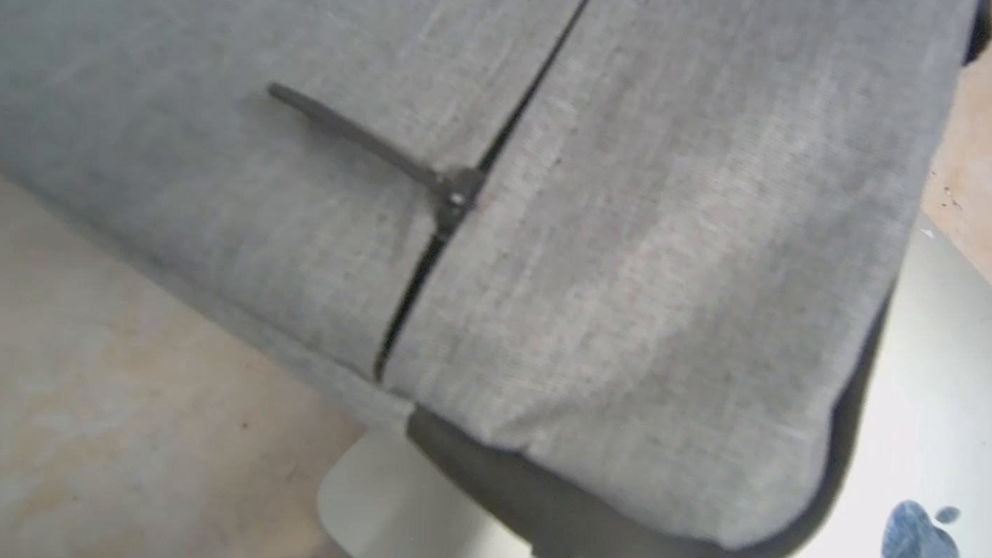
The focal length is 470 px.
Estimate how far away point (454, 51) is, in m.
0.079
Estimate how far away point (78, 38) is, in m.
0.074
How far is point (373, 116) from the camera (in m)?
0.075
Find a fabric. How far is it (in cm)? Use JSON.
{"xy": [658, 285], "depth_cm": 7.0}
